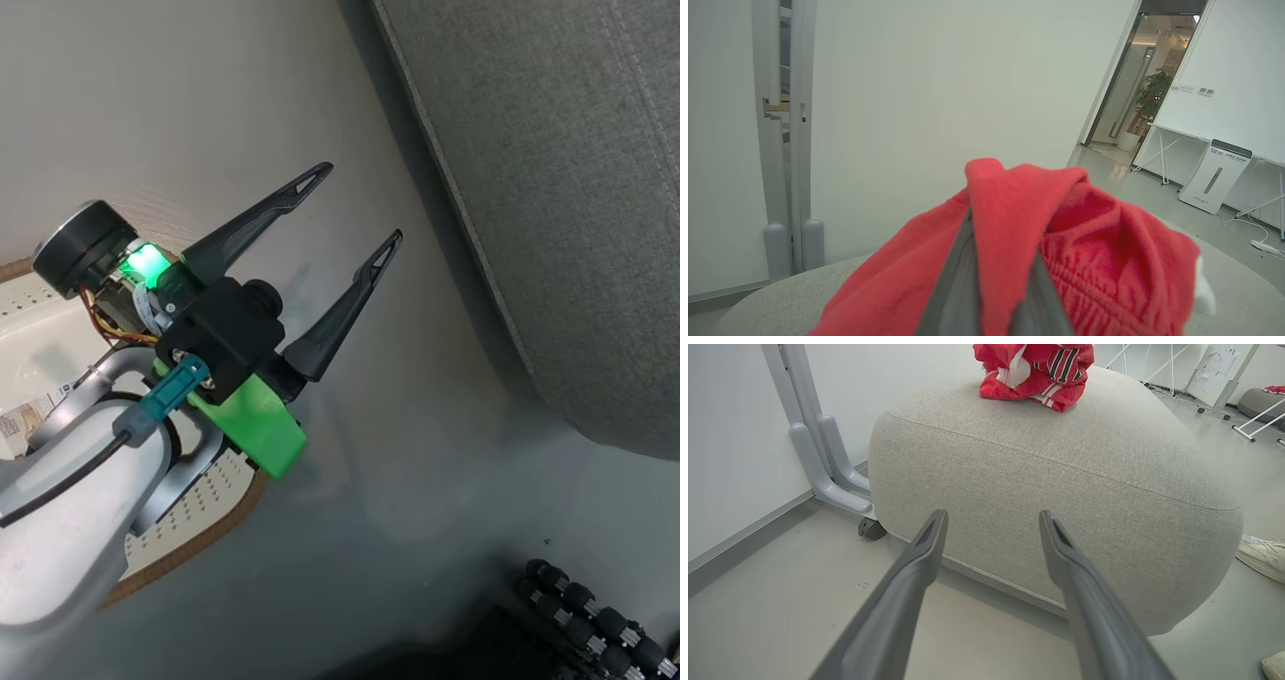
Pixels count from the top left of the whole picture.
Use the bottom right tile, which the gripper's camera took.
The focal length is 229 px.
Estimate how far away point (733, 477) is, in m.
0.376
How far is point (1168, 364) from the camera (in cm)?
228.1
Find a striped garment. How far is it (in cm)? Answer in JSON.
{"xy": [1035, 372], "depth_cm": 31.7}
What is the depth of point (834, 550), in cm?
49.1
